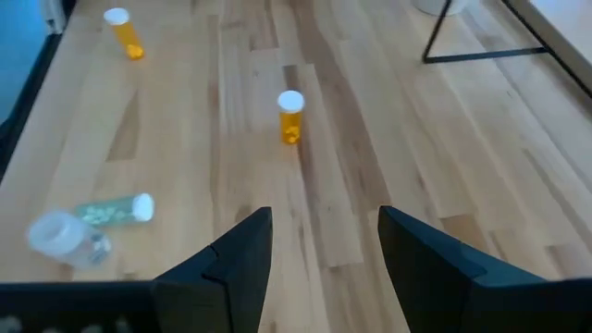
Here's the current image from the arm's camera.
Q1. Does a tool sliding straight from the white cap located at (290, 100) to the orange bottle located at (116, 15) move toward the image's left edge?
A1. Yes.

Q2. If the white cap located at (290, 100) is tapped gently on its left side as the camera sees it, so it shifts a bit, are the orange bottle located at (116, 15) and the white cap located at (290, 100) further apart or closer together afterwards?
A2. Further apart.

